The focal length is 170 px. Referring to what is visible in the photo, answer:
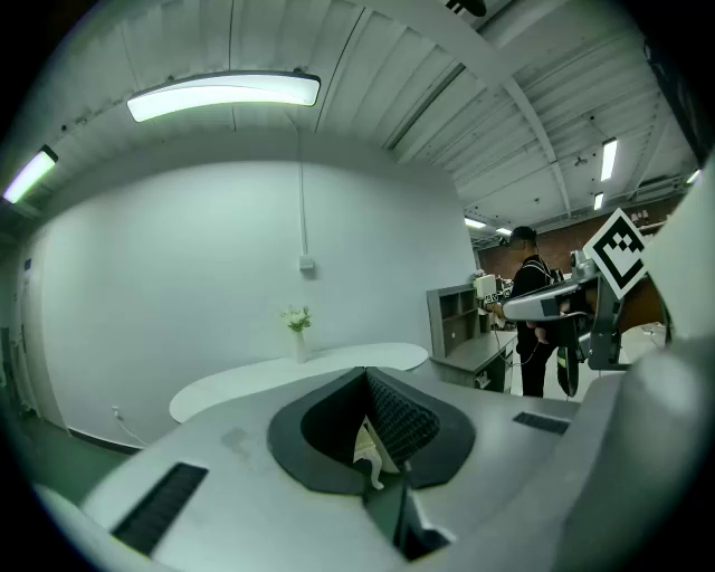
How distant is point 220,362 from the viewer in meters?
0.764

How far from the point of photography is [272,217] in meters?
0.961

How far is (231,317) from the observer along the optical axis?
824 mm

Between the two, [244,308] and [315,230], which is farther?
[315,230]

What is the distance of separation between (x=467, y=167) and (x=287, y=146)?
2163 mm

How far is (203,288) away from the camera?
2.519 ft

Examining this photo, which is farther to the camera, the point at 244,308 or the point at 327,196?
the point at 327,196

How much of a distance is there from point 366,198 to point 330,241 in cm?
49.9

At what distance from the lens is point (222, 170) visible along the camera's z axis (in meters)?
0.828

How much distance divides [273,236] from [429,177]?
1.737m

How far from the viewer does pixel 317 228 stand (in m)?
1.077

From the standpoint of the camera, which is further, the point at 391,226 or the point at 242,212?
the point at 391,226

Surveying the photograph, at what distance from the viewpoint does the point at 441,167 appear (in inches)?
69.20

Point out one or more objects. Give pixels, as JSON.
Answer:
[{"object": "stool", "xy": [363, 444]}]

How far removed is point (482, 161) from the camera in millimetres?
1589

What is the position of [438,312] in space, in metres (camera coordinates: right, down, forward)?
(0.643, 0.216, 1.303)

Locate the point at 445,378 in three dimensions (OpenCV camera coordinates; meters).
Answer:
(0.731, 0.795, 1.257)

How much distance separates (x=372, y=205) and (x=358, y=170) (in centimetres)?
34.1
